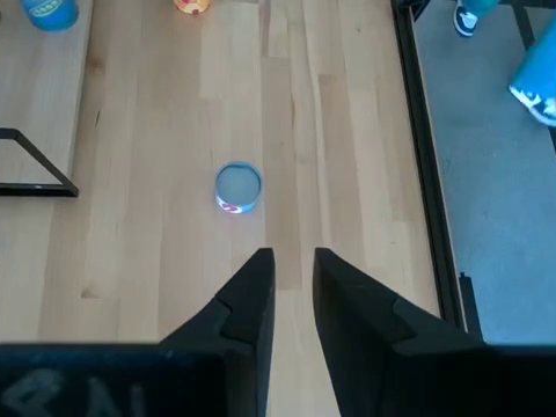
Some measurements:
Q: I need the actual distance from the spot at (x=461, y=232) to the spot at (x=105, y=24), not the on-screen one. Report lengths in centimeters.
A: 145.9 cm
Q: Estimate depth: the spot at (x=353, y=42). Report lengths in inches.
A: 25.5 in
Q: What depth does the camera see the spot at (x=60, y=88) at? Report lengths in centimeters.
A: 47.8 cm
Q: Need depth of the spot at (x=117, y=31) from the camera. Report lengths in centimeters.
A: 56.8 cm
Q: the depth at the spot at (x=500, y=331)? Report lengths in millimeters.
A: 1470 mm
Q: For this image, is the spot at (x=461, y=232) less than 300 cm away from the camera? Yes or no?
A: yes
